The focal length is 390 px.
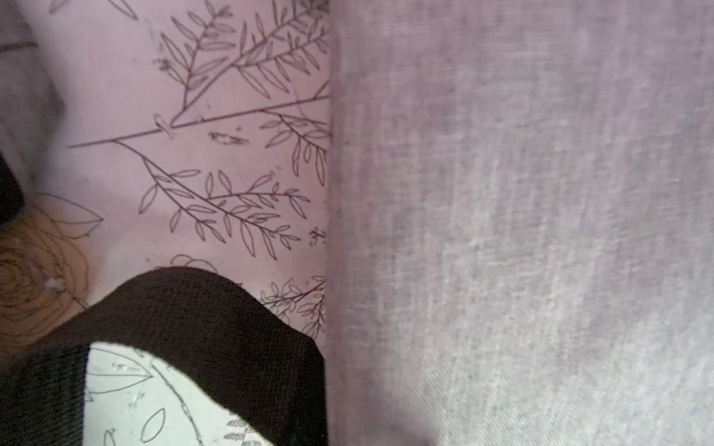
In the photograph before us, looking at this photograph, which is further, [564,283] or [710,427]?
[710,427]

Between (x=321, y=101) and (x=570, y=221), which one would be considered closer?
(x=570, y=221)

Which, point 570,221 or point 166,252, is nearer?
point 570,221

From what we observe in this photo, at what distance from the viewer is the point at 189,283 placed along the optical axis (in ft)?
0.370

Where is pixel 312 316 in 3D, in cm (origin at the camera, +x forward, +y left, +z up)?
(12.6, 1.4, -2.9)

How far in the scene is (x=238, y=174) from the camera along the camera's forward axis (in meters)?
0.114

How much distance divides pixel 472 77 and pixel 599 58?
0.025m

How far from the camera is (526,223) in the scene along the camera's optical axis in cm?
8.2

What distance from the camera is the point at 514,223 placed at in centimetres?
8.3

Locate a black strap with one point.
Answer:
(207, 315)

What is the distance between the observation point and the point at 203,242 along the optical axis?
0.378 feet

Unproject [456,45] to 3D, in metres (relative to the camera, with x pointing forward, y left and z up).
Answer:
(0.077, -0.019, 0.031)

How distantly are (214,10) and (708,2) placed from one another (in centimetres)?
10.9

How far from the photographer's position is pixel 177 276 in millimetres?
115

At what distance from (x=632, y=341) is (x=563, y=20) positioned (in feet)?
0.238

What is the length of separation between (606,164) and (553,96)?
0.018 meters

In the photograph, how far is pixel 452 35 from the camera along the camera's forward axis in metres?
0.077

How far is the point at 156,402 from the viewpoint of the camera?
12.0 cm
